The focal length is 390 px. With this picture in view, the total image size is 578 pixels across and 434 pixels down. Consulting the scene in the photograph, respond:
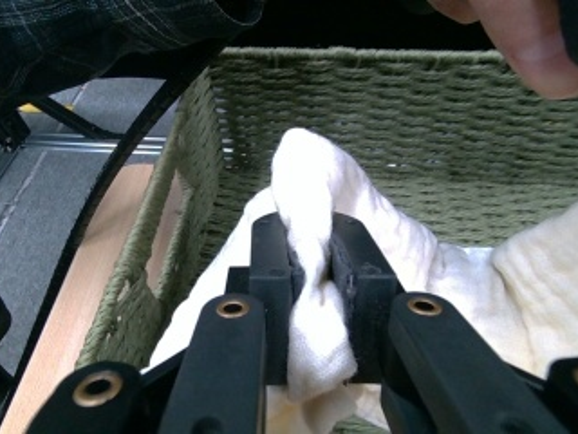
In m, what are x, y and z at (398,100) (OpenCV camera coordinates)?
(0.081, -0.087, 0.297)

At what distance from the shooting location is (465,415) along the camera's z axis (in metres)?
0.048

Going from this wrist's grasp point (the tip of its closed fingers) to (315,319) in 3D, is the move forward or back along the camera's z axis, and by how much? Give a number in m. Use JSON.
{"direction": "back", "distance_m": 0.032}

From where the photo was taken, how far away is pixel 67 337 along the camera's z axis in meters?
0.267

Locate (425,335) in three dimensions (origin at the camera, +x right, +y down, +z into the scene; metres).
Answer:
(0.021, 0.018, 0.062)

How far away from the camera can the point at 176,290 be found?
24.5 cm

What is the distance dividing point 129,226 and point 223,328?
28.9 centimetres

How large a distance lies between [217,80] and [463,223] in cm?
22.5

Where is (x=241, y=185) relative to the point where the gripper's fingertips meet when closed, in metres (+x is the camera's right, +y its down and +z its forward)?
(-0.046, -0.034, 0.234)

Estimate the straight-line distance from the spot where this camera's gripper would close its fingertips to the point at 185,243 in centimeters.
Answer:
16.4

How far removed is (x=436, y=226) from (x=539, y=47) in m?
0.239

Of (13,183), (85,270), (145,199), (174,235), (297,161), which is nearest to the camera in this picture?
(297,161)

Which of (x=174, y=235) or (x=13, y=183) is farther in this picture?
(x=13, y=183)

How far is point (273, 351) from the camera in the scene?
0.078 meters

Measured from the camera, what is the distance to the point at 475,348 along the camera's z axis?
5.9cm

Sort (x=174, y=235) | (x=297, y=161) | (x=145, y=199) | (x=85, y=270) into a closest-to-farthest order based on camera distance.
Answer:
(x=297, y=161)
(x=145, y=199)
(x=174, y=235)
(x=85, y=270)

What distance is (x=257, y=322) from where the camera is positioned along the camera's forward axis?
6.4 centimetres

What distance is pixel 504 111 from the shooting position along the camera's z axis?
11.72 inches

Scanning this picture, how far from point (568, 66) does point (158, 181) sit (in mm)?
180

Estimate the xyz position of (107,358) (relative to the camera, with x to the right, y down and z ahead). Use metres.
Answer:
(-0.078, 0.061, 0.163)

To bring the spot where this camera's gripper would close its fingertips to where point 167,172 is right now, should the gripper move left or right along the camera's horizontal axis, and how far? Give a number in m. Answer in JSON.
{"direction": "left", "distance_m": 0.072}

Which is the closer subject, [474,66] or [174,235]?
[174,235]

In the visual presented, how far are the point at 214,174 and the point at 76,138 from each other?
4.012ft

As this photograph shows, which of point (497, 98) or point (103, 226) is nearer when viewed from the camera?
point (497, 98)

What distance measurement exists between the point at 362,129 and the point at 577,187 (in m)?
0.198

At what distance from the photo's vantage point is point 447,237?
318mm

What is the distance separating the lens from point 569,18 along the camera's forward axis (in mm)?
87
